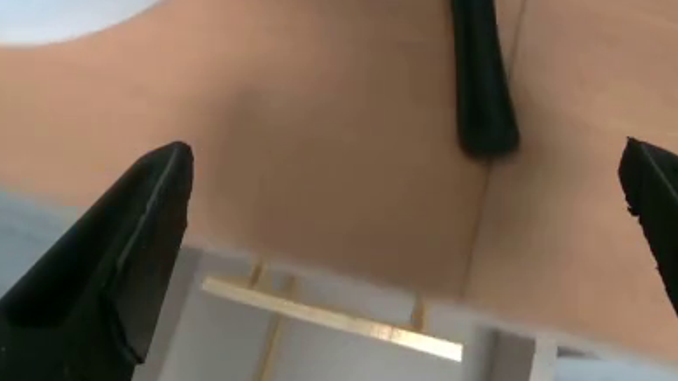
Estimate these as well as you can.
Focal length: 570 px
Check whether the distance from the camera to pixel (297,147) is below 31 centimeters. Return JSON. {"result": true}
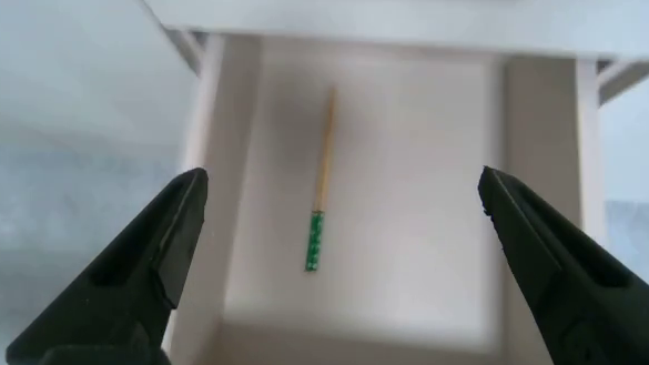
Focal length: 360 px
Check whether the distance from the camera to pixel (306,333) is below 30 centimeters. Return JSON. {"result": false}
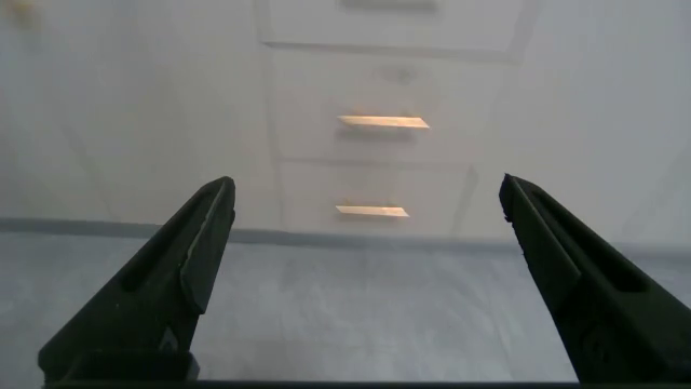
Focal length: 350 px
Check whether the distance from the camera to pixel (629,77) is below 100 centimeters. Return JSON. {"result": true}
